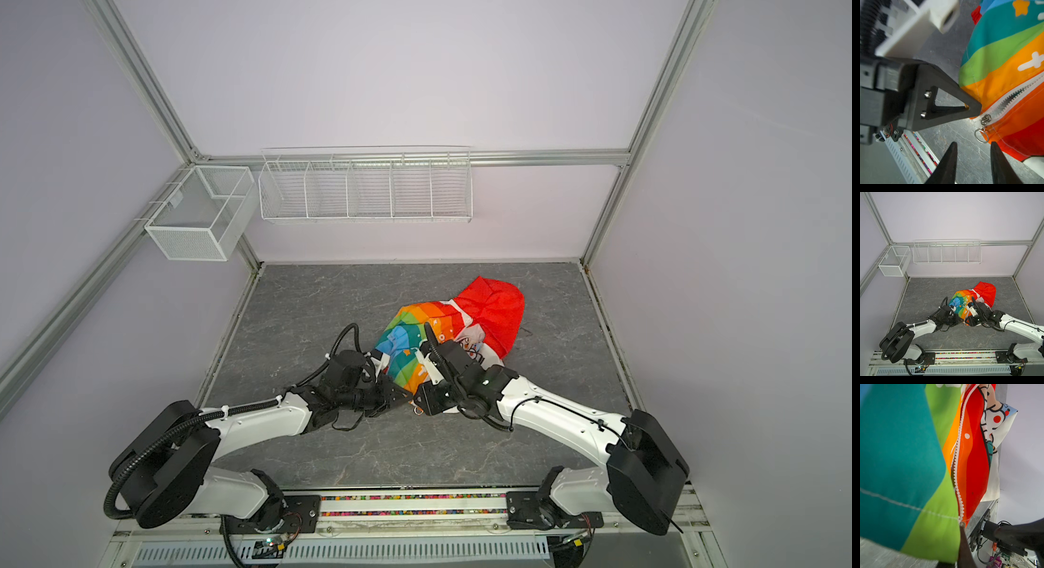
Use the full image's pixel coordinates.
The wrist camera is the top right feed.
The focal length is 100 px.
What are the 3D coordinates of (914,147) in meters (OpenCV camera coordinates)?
(-0.098, 0.144, 0.319)

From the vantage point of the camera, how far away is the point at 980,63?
0.116m

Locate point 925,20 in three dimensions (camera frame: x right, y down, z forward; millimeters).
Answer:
(-23, -61, 100)

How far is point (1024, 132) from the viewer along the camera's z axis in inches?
4.50

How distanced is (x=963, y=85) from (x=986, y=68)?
0.034 m

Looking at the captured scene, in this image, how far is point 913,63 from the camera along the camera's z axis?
9.8 centimetres

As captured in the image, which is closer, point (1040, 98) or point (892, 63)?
point (892, 63)

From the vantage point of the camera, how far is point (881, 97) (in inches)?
3.43

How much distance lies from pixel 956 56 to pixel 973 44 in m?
0.126

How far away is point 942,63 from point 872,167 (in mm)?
443

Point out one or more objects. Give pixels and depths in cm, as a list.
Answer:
- teeth (1036,80): 10.8 cm

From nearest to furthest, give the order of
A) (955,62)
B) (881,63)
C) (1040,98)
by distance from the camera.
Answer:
(881,63) → (1040,98) → (955,62)

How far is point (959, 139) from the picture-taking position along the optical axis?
23.1 cm

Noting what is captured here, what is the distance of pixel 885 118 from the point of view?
95 mm

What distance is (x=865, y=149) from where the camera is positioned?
485mm

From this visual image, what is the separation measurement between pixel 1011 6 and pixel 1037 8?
0.035 meters

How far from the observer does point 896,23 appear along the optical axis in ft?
0.325
